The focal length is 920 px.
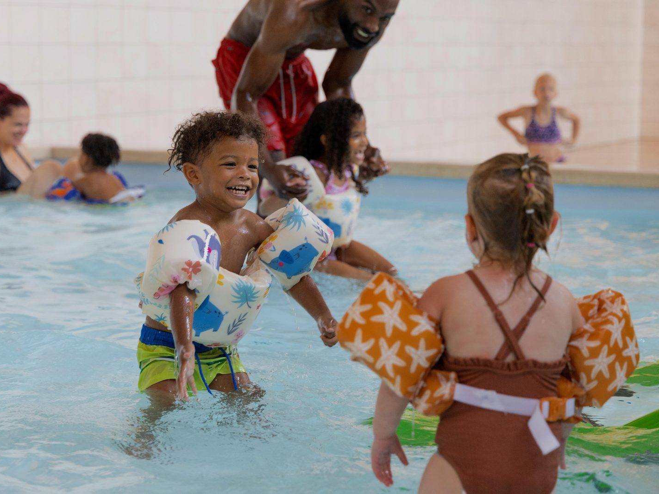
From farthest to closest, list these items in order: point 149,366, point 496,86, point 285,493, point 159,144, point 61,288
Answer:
point 496,86 → point 159,144 → point 61,288 → point 149,366 → point 285,493

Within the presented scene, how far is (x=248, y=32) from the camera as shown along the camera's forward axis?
480 cm

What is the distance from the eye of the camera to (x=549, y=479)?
2.03 metres

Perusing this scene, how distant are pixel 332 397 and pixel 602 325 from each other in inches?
51.1

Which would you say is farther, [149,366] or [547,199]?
[149,366]

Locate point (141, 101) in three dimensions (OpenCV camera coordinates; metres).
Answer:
(-1.86, -1.44, 9.09)

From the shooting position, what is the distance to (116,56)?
883 cm

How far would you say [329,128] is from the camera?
4.64m

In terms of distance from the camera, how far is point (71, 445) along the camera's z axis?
9.01 feet

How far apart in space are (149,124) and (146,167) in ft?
4.07

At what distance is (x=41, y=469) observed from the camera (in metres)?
2.60

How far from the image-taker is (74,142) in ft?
28.5

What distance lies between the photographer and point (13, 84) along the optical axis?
809 cm

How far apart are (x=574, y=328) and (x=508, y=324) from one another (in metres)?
0.21

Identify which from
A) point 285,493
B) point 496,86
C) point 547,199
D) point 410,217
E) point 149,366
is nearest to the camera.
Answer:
point 547,199

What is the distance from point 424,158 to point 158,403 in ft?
30.6

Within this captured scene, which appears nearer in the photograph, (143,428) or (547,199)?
(547,199)

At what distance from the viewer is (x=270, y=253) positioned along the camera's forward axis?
2.93m

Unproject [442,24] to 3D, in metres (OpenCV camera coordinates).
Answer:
(1.48, -2.91, 12.05)

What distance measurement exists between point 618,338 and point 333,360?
1.71 meters

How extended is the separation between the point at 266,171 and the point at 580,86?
11929 mm

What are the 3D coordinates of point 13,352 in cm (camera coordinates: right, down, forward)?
(-128, 43, 372)

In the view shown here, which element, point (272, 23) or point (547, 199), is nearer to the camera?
point (547, 199)
